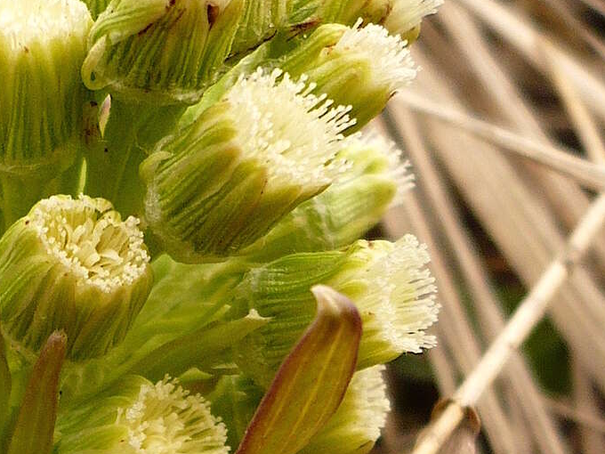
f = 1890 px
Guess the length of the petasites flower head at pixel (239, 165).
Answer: 1.5 centimetres
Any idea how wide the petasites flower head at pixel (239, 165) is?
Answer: 0.9 centimetres
